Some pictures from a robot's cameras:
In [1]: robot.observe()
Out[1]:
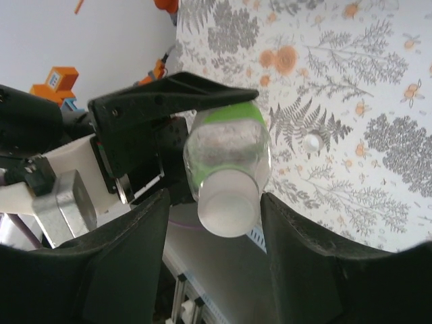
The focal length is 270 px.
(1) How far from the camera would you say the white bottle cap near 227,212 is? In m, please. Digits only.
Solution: 0.132
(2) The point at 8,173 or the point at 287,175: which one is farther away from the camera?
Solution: point at 287,175
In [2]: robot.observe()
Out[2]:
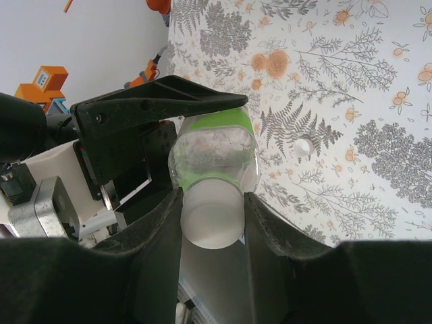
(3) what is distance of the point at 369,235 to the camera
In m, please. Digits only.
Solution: 0.385
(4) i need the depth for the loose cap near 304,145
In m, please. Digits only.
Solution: 0.429
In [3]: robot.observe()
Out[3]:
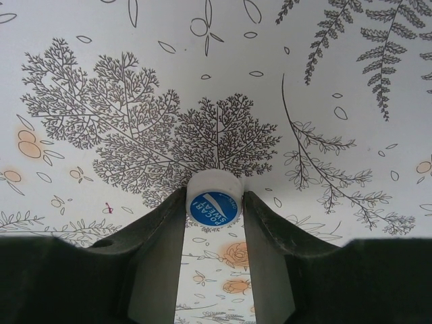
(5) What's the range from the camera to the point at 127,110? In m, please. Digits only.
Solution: 0.122
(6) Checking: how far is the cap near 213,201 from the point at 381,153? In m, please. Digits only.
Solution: 0.088
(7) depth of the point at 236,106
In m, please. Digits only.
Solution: 0.120
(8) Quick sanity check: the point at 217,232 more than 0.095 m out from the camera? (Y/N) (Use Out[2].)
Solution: Y.
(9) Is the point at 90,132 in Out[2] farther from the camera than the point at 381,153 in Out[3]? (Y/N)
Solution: Y.
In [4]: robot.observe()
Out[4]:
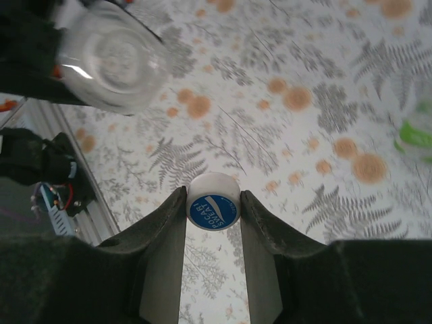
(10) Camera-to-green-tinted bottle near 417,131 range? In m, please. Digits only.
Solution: 0.261
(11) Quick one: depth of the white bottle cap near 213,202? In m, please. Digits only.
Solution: 0.136
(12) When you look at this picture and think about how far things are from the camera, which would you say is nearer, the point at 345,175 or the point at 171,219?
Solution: point at 171,219
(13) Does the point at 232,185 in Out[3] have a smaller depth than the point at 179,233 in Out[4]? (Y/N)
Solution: N.
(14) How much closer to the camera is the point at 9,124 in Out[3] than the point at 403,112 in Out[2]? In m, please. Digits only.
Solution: 0.197
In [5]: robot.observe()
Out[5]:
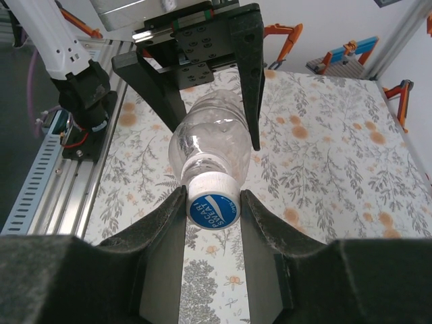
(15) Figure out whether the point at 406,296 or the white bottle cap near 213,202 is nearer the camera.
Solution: point at 406,296
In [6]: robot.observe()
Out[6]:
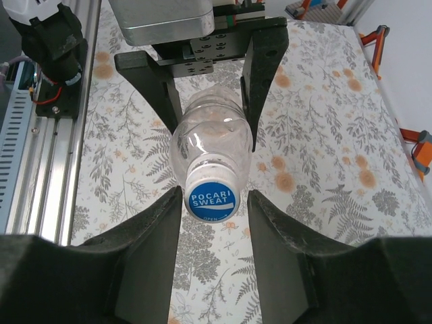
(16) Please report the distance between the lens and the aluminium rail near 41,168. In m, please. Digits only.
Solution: 0.448
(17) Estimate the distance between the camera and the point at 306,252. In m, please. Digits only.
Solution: 0.065
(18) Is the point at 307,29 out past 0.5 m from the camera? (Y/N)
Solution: Y.
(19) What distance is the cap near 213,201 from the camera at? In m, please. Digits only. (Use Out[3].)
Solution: 0.135
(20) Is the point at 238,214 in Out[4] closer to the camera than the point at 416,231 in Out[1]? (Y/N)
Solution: Y.
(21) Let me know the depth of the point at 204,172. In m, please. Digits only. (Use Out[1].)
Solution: 0.168
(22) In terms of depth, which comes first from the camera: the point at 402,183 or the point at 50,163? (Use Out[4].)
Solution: point at 402,183
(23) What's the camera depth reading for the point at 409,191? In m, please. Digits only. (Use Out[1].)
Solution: 0.342
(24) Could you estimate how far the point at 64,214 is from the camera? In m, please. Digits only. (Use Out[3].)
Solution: 0.161
